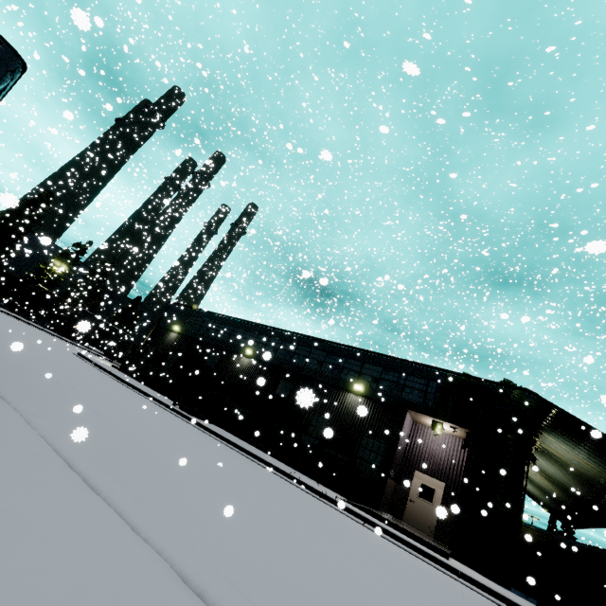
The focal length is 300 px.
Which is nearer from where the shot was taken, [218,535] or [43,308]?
[218,535]

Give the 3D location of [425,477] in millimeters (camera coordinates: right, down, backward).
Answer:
(6507, 9270, -16078)

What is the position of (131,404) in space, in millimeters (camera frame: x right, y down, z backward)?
(-6868, 4068, -12109)

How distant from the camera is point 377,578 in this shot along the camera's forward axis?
5574 mm

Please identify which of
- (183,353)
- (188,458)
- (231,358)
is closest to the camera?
(188,458)

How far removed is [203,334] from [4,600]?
26.1 meters

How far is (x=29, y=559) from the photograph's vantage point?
163cm

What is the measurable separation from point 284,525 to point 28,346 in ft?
51.1

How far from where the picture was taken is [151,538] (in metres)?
2.38

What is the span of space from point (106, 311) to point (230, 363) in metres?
61.6

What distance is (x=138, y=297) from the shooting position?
68.6 m

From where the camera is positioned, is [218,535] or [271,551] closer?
[218,535]

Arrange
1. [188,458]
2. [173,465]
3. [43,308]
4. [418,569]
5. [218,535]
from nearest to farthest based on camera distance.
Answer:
[218,535]
[173,465]
[188,458]
[418,569]
[43,308]

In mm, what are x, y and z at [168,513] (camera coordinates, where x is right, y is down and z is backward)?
(-1688, 2636, -3791)

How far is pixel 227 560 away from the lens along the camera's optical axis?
337cm

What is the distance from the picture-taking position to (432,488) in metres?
15.7

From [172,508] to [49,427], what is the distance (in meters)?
1.86

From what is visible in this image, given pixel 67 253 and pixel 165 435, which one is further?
pixel 67 253

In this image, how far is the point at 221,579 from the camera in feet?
7.48

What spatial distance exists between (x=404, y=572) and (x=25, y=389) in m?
9.38

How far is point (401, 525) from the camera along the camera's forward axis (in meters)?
12.8

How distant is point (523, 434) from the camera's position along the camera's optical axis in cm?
1348

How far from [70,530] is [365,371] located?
1764 centimetres
